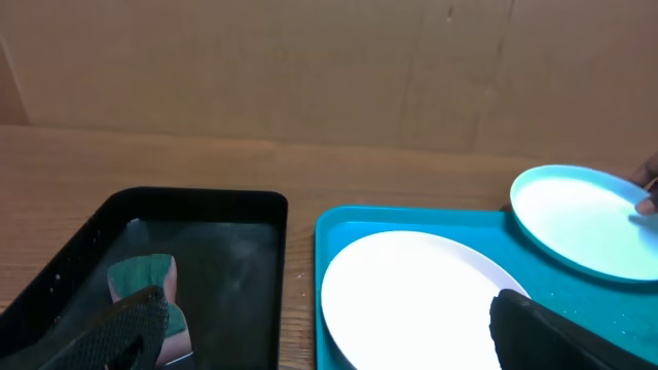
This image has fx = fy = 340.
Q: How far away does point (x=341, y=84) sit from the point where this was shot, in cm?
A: 57.7cm
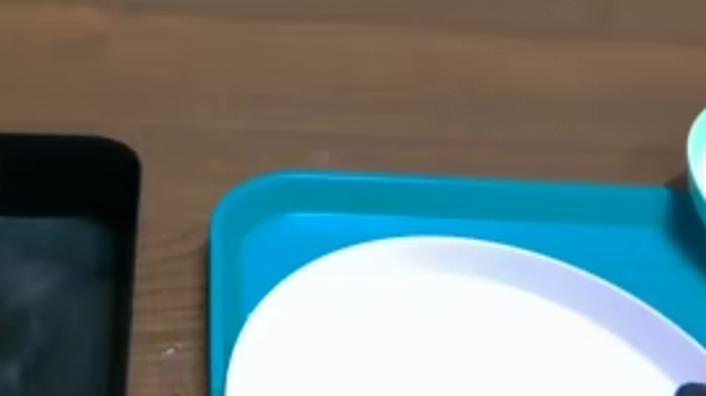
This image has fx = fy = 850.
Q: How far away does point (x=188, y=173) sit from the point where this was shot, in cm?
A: 43.1cm
